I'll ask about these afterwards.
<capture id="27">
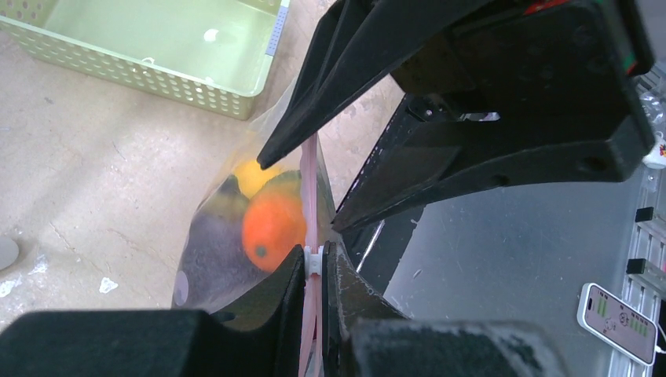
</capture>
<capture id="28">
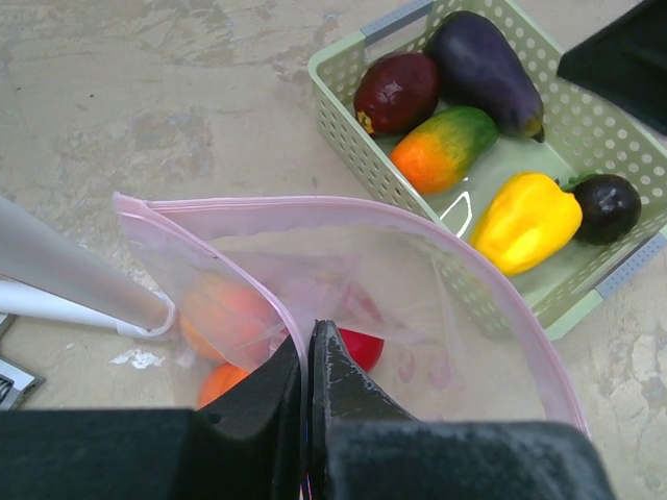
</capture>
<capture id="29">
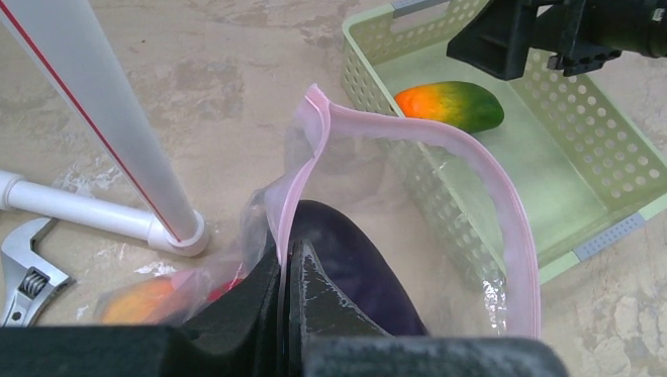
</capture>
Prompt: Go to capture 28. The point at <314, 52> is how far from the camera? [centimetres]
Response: 48.0

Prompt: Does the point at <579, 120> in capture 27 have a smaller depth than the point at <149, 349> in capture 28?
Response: Yes.

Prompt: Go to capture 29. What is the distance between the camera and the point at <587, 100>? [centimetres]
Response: 44.7

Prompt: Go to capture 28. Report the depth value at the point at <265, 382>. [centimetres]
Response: 9.1

